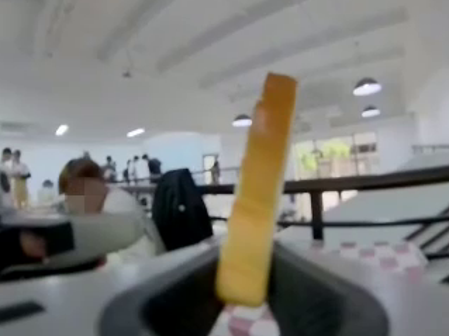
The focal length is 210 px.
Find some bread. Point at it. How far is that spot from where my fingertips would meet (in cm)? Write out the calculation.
Where the fingertips would meet: pixel (230, 244), depth ≈ 10.7 cm
Bread: pixel (261, 170), depth ≈ 10.0 cm
Ahead = object depth - fingertip depth = 10.0 - 10.7 = -0.7 cm
Right of the fingertips ≈ 1.5 cm
Down from the fingertips ≈ -4.1 cm
Total distance = sqrt(ahead^2 + right^2 + down^2) = sqrt((-0.7)^2 + 1.5^2 + (-4.1)^2) = 4.4 cm
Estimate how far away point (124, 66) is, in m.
4.068
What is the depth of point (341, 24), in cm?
343.2
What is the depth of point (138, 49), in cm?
367.9
